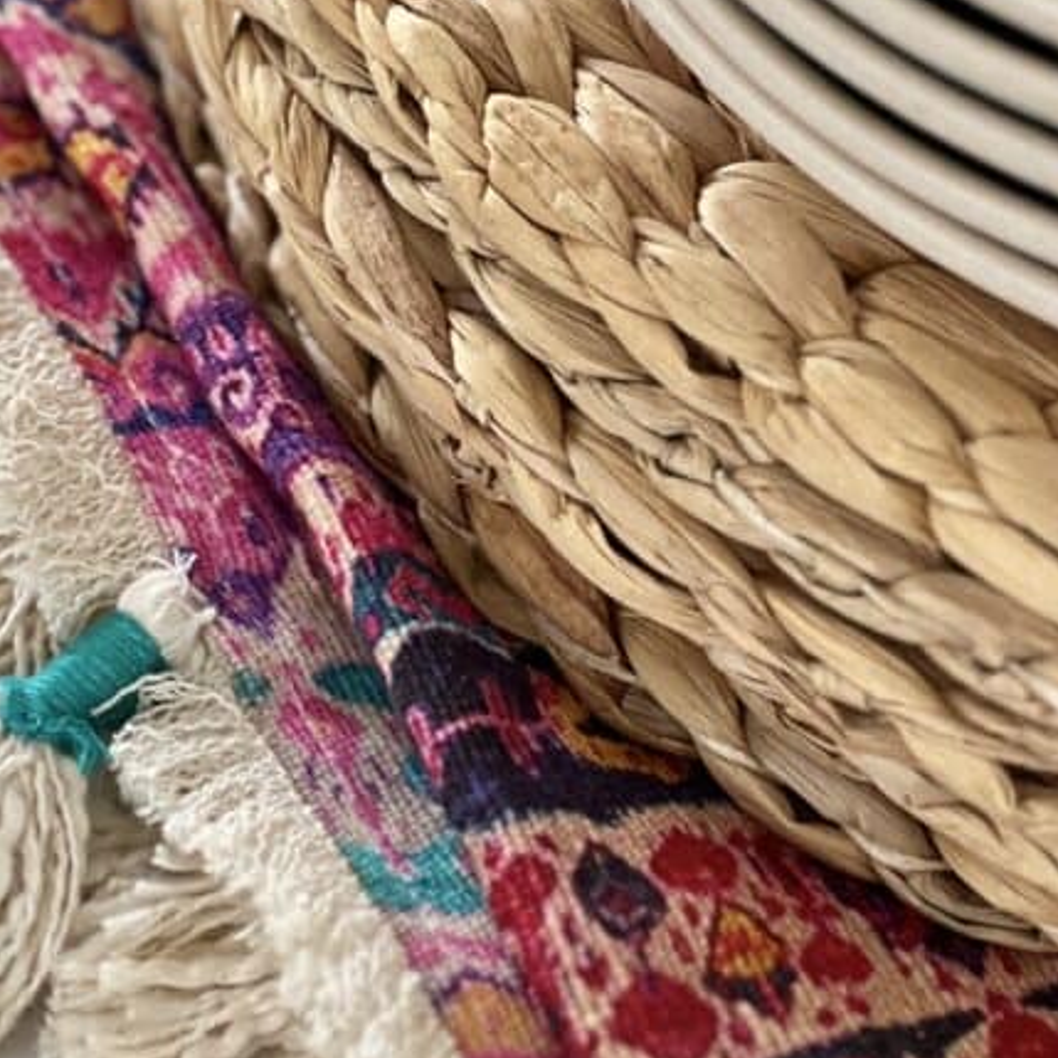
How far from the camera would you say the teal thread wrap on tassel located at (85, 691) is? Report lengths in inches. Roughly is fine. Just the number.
23
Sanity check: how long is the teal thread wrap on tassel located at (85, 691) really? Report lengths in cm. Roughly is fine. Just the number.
2
